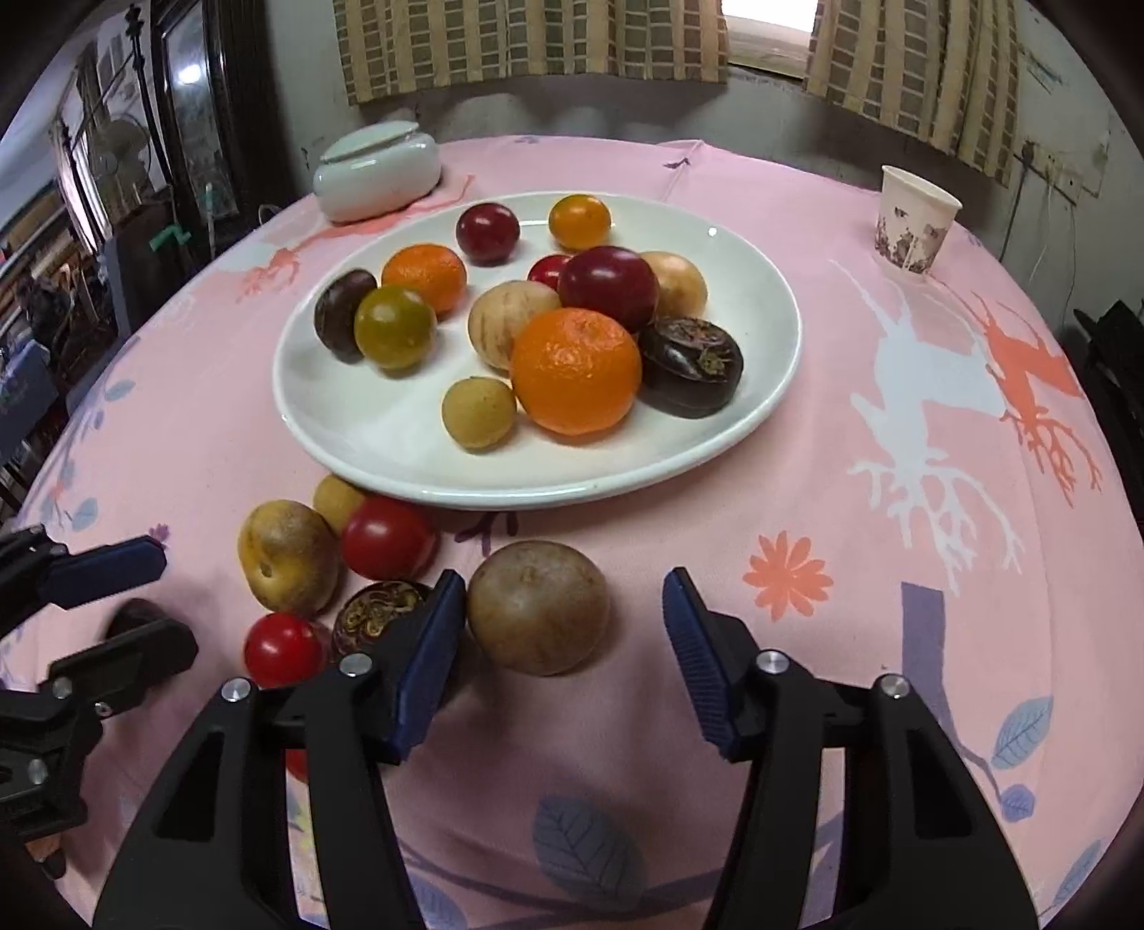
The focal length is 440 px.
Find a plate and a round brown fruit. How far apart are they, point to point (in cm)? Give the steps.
Plate: pixel (500, 493), depth ~ 11.9 cm
Round brown fruit: pixel (540, 609), depth ~ 10.9 cm
Difference in the image plane ~ 3.1 cm
Depth difference = 11.9 - 10.9 = 1.0 cm
Distance = sqrt(difference in the image plane**2 + depth difference**2) = sqrt(3.1**2 + 1.0**2) = 3.3 cm
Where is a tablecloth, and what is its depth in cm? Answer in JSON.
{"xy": [893, 572], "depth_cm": 12.9}
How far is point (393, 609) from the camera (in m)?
0.12
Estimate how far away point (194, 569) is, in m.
0.14
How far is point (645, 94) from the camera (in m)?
0.68
